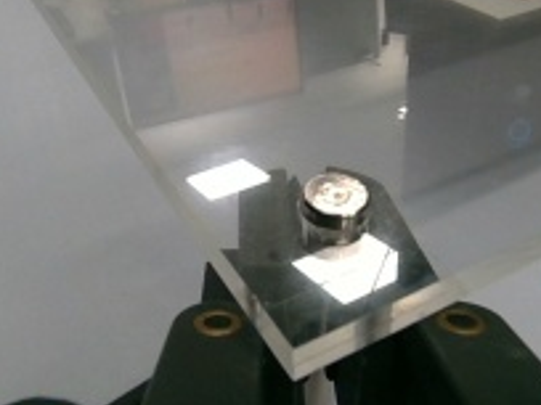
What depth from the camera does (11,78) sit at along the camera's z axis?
166 millimetres

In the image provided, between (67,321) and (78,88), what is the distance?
0.075m

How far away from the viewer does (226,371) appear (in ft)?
0.213

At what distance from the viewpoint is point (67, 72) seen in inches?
6.68

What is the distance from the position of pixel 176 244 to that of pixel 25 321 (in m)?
0.038

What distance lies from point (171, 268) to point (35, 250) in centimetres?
3.2

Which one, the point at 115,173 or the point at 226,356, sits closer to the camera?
the point at 226,356

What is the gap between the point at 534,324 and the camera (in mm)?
137

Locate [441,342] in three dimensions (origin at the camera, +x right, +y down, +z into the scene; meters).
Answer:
(0.020, 0.017, 0.070)

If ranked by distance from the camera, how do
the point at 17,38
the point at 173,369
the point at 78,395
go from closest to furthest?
the point at 173,369, the point at 78,395, the point at 17,38

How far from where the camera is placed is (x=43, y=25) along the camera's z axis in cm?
18.2

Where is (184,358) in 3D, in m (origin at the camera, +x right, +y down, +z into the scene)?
(-0.010, 0.018, 0.067)

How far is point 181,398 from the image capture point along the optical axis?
6.0cm

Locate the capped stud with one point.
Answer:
[335,205]

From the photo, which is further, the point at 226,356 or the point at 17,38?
the point at 17,38

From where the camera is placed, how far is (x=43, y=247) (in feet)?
0.434

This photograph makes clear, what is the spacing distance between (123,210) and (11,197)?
0.028m

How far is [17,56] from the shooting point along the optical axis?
0.171 meters
